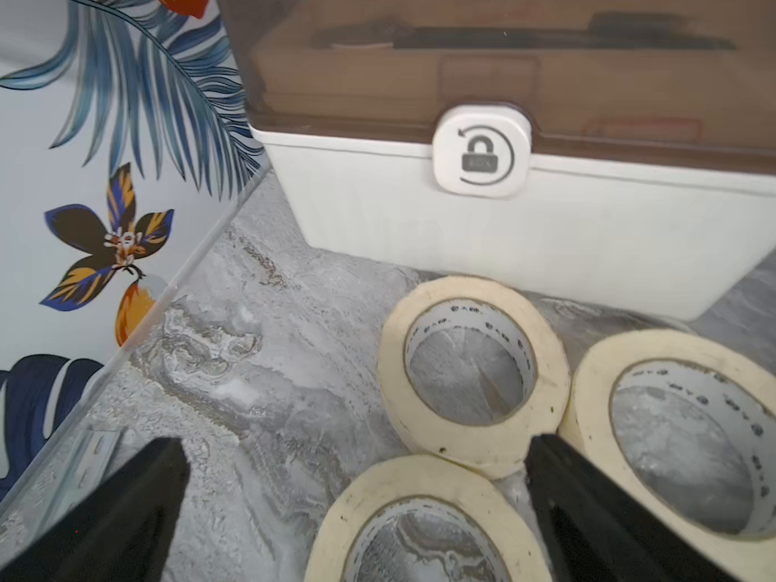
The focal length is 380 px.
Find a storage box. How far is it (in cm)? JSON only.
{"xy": [695, 72], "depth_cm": 16.0}
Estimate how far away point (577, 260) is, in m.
0.25
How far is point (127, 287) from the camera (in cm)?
35.1
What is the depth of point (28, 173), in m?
0.28
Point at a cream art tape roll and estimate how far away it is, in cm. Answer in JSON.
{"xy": [452, 301], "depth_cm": 26.5}
